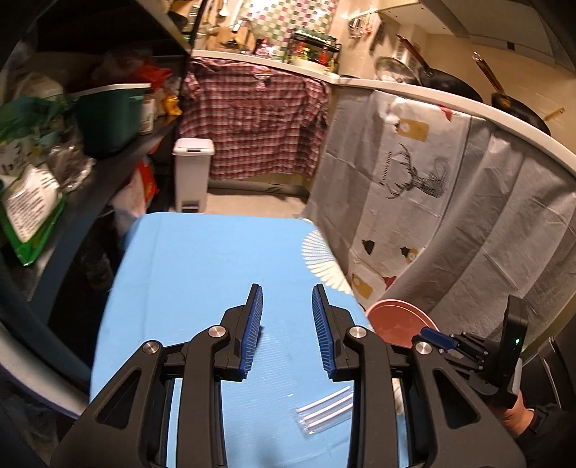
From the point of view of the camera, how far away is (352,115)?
0.918 m

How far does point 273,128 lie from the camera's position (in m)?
1.139

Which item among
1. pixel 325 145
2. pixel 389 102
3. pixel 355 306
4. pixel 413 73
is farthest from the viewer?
pixel 325 145

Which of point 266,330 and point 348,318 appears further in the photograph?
point 266,330

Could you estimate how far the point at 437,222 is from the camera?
0.544 m

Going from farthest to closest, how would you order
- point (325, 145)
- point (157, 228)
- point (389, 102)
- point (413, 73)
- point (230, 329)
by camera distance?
point (325, 145)
point (413, 73)
point (389, 102)
point (157, 228)
point (230, 329)

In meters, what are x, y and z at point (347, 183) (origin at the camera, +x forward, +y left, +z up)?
(0.956, -0.265, 0.230)

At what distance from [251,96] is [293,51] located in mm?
716

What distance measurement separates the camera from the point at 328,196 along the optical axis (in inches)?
44.12

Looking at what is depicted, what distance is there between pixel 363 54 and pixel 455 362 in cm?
165.8

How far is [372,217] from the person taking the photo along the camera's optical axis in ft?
2.523

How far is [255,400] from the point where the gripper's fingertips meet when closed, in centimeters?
21.7

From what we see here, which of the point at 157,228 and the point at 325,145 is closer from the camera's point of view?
the point at 157,228

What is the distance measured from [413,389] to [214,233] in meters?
0.498

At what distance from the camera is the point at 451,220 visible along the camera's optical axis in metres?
0.454

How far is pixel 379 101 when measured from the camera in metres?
0.693

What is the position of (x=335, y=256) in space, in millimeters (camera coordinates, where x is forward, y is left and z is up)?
(1050, -225, -104)

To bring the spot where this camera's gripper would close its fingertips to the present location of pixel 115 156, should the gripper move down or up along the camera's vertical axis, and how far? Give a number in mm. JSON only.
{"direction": "up", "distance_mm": 211}

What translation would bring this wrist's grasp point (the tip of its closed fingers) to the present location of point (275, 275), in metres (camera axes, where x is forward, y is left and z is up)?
(0.310, 0.025, -0.048)

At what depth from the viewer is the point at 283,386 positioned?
10.20 inches

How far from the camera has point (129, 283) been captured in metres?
0.315

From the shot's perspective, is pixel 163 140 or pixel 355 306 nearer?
pixel 355 306

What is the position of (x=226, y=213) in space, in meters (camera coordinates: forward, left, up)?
(1.163, 0.337, 0.113)

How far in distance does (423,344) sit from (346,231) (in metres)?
0.912

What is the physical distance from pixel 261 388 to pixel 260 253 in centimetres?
29.1

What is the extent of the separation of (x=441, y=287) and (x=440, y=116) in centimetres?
48.5

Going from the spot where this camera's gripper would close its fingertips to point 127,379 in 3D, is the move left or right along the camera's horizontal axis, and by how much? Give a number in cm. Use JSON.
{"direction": "left", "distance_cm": 5.3}
